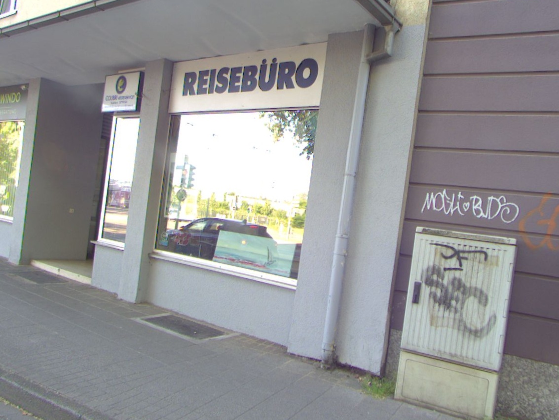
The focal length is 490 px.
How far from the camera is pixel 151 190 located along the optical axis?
6.55 meters

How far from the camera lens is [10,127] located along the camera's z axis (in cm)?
1090

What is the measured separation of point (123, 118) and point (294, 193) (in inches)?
147

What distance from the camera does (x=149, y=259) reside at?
21.5 feet

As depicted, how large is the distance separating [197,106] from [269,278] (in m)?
2.40

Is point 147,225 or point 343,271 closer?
point 343,271

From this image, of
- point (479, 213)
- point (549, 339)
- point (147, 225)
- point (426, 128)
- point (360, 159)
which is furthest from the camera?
point (147, 225)

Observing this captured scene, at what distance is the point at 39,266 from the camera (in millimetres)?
8494

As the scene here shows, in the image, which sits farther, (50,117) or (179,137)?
(50,117)

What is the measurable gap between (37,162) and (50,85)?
1.33 meters

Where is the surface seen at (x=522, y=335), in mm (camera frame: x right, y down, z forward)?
(1934, 958, 3770)

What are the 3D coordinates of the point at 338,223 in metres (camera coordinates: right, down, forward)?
(0.57, 0.12, 4.66)

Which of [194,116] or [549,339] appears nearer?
[549,339]

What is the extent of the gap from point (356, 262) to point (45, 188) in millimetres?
6592

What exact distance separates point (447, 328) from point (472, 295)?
32cm

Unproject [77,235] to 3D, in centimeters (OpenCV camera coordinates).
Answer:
(-383, 48, 937)

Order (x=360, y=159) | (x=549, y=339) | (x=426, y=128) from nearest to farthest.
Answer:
(x=549, y=339) → (x=426, y=128) → (x=360, y=159)

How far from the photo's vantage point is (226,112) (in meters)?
6.00

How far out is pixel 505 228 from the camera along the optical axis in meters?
3.90

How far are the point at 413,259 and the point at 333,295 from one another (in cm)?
79

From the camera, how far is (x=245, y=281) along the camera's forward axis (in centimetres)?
553

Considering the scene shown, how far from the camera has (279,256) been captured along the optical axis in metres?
5.50

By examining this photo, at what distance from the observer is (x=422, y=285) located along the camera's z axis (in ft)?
12.6
